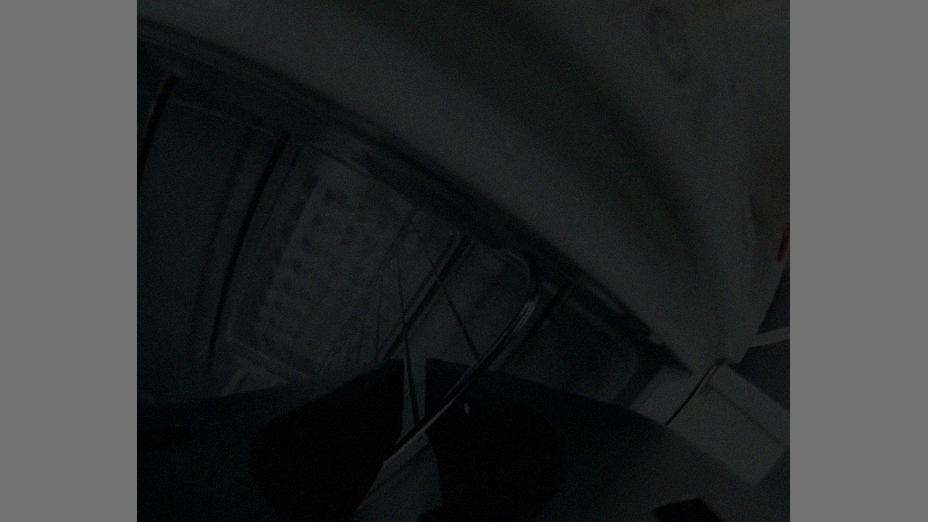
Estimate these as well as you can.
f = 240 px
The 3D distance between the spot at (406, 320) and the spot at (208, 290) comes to 0.214 metres.
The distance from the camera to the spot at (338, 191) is 0.224 metres.
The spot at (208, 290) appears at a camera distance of 0.155 metres.
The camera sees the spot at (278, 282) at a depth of 0.231 metres.
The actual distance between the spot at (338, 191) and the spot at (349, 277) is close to 0.099 metres.
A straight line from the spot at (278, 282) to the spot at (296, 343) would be 0.090 metres long.
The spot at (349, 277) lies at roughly 0.259 metres from the camera.
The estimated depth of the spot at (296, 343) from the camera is 0.263 metres.
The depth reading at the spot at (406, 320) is 0.276 metres.
